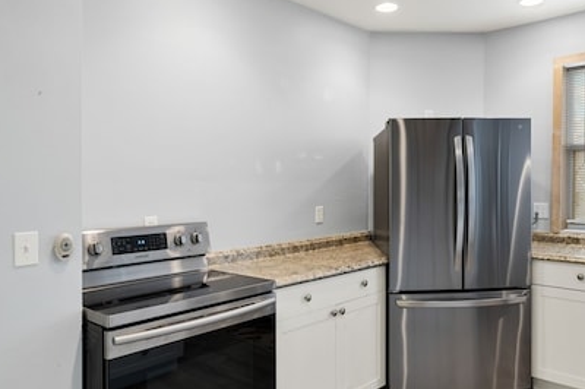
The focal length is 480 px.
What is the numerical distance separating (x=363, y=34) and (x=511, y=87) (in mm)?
1237

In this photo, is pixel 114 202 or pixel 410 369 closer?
pixel 114 202

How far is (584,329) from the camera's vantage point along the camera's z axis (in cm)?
264

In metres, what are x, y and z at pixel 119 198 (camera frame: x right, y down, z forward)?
(-0.81, 0.02, 2.43)

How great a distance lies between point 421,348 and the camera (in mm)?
2871

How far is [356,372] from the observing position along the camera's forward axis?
8.99 ft

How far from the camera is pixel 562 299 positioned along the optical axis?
8.95 feet

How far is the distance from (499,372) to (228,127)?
2.21 metres

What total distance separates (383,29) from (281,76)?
1099 mm

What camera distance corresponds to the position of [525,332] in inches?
112

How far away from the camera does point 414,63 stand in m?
3.73

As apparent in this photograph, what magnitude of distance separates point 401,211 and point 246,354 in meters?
1.28

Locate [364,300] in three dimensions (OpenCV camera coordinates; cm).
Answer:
(43, 62, 279)

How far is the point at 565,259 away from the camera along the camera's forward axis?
2693 mm

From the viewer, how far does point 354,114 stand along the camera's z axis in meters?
3.66

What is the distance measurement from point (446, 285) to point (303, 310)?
3.18 feet

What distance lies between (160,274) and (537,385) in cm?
240

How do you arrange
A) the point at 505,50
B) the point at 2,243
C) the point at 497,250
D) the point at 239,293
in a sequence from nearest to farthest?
the point at 2,243 → the point at 239,293 → the point at 497,250 → the point at 505,50

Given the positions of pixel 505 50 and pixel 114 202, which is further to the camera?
pixel 505 50

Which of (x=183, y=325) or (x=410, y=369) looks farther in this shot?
(x=410, y=369)

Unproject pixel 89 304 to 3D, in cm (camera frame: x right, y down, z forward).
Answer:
(-76, 42, 196)

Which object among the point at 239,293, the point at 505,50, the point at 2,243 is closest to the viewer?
the point at 2,243

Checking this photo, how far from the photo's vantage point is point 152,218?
8.30ft
